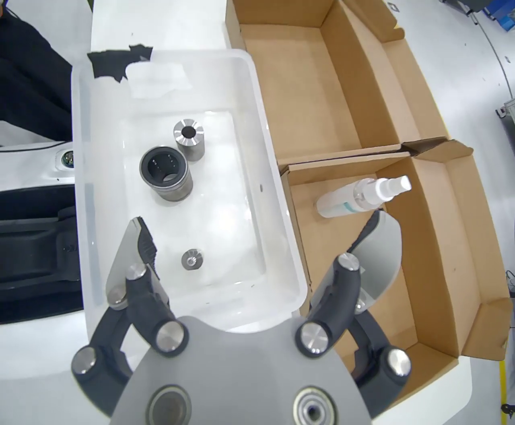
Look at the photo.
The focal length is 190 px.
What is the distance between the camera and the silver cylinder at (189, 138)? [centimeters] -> About 24.5 centimeters
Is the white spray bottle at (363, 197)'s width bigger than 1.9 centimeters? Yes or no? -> Yes
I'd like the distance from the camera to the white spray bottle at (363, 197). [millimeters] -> About 215 millimeters
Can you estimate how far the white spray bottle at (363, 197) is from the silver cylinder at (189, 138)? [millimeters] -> About 222 millimeters
